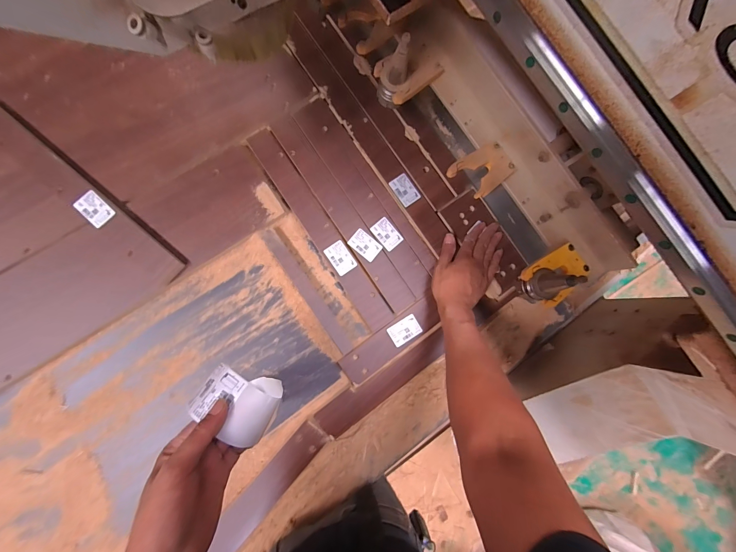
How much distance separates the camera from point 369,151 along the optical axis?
627mm

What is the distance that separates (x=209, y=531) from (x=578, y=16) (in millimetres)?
627

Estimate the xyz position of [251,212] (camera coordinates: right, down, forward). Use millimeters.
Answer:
(-222, -121, 591)

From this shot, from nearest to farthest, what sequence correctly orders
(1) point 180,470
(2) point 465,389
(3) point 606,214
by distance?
(1) point 180,470 < (2) point 465,389 < (3) point 606,214

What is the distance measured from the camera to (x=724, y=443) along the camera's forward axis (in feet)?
1.488

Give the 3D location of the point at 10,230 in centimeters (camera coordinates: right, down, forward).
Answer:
(-62.9, -8.0, 54.5)

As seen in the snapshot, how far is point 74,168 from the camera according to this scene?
1.852ft

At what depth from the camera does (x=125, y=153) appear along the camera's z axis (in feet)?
1.900

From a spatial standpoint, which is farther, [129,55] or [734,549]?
[734,549]

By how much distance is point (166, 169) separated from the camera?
22.66 inches

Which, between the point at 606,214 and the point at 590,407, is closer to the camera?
the point at 606,214

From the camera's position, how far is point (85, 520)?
0.524 meters

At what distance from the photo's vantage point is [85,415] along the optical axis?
548 millimetres

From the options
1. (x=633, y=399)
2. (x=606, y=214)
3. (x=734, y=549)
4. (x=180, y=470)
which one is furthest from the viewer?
(x=734, y=549)

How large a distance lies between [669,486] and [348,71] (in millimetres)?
2101

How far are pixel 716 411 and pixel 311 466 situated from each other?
2.074 feet

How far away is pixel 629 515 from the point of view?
4.527ft

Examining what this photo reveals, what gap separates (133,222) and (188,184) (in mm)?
117

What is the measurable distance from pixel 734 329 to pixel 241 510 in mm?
842

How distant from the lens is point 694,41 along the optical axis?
247 millimetres

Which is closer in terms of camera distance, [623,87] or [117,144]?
[623,87]

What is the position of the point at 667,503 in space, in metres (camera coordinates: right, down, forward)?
(1.294, 0.987, 1.343)

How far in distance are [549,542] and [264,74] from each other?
30.65 inches
